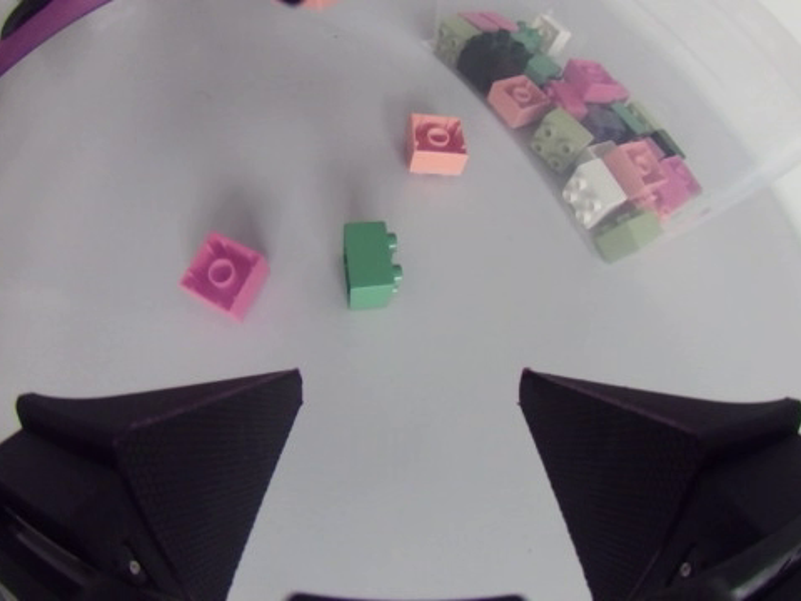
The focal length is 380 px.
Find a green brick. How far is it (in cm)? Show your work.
Location: (369, 264)
Opposite edges: (345, 267), (395, 263)
Apparent span = sqrt((395 - 345)^2 + (267 - 263)^2) = 50 px
Physical span: about 2.1 cm
Depth = focal length * physical span / apparent span = 380 * 2.1 / 50 = 16.0 cm
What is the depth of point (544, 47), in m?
0.177
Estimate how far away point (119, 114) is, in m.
0.204
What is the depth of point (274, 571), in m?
0.130
